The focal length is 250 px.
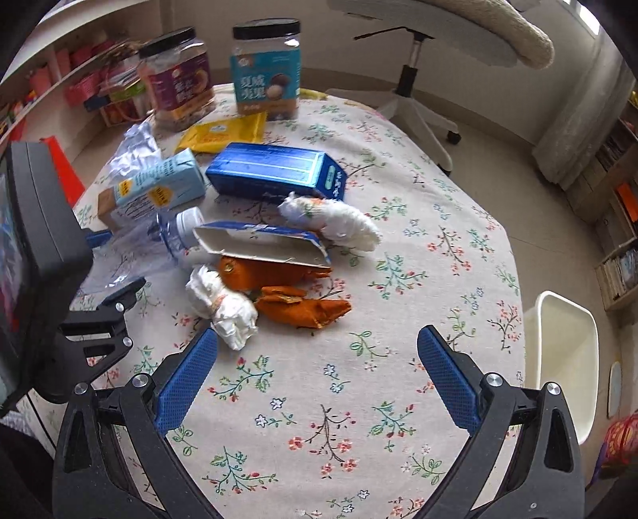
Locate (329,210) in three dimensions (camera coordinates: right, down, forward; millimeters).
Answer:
(9, -41, 199)

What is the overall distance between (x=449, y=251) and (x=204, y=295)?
0.232 meters

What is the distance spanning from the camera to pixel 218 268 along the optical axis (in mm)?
167

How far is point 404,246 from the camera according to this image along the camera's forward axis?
0.232 meters

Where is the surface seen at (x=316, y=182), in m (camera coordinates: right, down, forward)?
(-0.003, -0.070, 0.212)

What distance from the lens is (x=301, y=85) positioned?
97.7 centimetres

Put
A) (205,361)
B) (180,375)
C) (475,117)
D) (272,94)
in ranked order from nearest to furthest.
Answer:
(180,375), (205,361), (272,94), (475,117)

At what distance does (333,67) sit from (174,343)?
1245mm

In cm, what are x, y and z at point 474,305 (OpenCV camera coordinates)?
(15.3, 4.3, 20.6)

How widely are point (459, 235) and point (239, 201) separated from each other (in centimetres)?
24.4

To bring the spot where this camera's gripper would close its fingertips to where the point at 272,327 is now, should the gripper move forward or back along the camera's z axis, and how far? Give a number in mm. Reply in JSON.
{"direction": "forward", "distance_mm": 56}

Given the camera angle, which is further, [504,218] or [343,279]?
[504,218]

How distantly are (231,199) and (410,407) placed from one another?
25.9 centimetres

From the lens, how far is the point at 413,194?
10.62 inches

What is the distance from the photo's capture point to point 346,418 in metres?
0.154

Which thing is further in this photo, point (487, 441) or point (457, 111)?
point (457, 111)

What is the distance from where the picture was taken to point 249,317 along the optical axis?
0.549 feet

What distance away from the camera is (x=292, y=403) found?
15.7cm

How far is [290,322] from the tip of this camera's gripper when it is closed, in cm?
5.3

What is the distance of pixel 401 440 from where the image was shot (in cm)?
14.6

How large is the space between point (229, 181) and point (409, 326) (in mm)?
210

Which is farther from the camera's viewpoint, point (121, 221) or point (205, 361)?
point (121, 221)

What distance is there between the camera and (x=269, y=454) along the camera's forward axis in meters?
0.135

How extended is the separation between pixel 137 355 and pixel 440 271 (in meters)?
0.291

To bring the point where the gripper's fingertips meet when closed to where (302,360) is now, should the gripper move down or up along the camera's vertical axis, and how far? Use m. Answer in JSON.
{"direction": "down", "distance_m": 0.038}

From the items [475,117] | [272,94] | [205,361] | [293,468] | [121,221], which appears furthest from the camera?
[475,117]

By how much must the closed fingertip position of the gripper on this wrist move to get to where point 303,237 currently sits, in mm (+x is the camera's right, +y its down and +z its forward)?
(-12, -53, 38)
